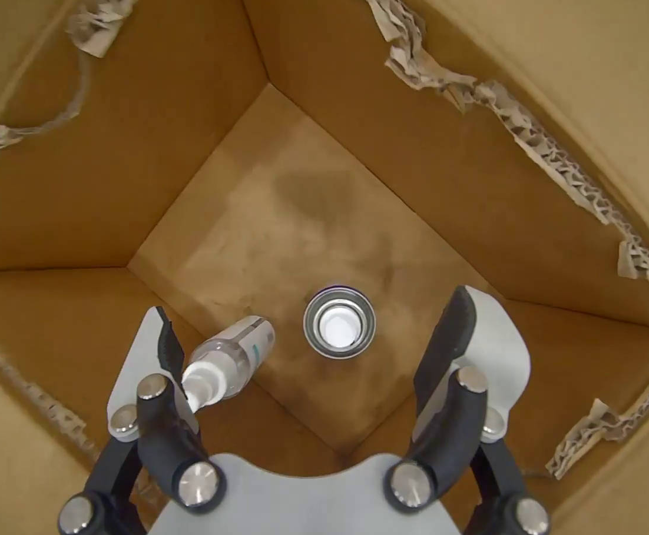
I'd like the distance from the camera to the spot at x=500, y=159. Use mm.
127 mm
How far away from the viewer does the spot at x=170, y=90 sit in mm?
186 mm
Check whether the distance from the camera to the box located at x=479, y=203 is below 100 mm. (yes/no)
no
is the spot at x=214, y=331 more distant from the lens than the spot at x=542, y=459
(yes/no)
yes
